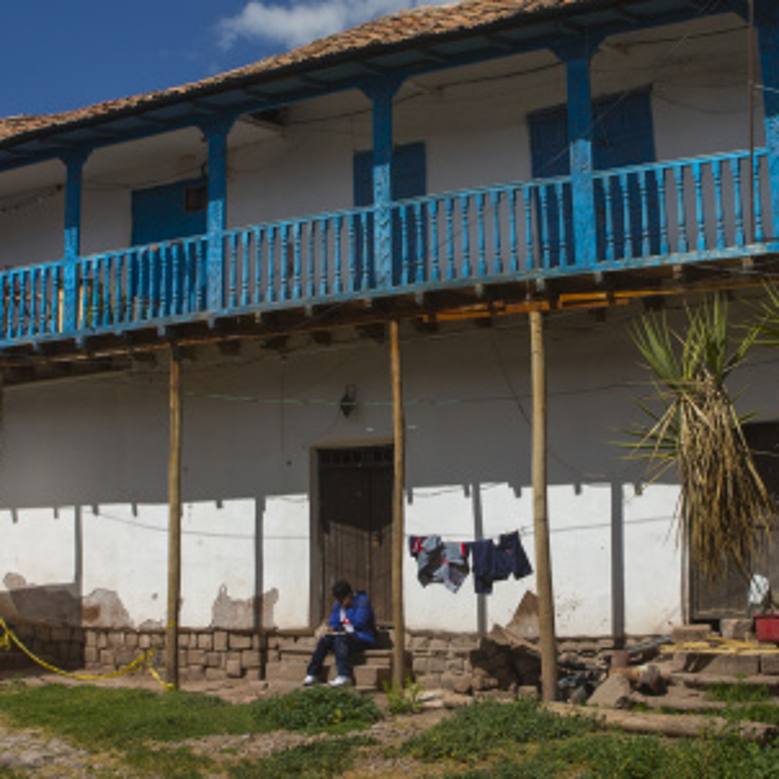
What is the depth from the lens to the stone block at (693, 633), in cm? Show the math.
Opposite edges: (670, 633), (711, 631)
Actual size across the line of sight ≈ 37.1 cm
Apparent size = √((711 − 670)² + (633 − 631)²) = 41 px
Focal length ≈ 1310 px
Depth = focal length × actual size ÷ apparent size = 1310 × 37.1 ÷ 41 = 1185.4 cm
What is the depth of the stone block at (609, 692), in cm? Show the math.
Opposite edges: (620, 673), (593, 706)
Actual size across the line of sight ≈ 35.5 cm
Apparent size = √((620 − 593)² + (706 − 673)²) = 43 px
Depth = focal length × actual size ÷ apparent size = 1310 × 35.5 ÷ 43 = 1081.5 cm
